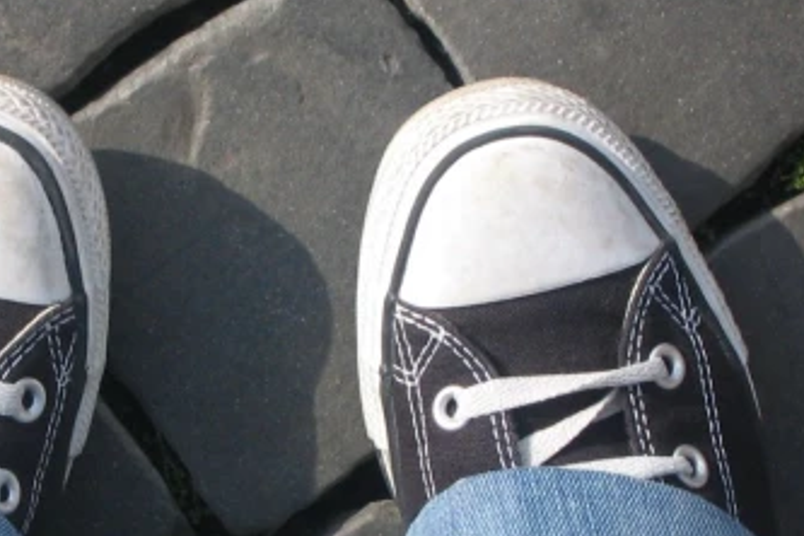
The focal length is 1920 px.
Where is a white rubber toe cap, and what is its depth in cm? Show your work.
Pixel: (520, 225)
Endpoints: (409, 252), (633, 201)
Apparent span = sqrt((633 - 409)^2 + (252 - 201)^2) = 230 px
Real span: about 6.3 cm
Distance = focal length * real span / apparent span = 1920 * 6.3 / 230 = 52.6 cm
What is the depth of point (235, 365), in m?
0.533
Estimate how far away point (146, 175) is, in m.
0.534
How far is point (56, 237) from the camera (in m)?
0.526
